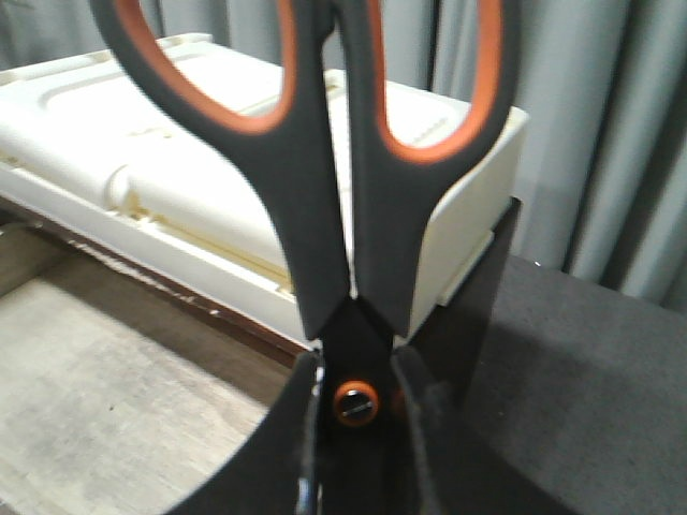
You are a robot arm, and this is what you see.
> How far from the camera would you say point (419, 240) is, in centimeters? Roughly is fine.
about 11 centimeters
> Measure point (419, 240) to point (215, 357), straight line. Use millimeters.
about 298 millimeters
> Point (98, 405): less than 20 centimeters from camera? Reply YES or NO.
NO
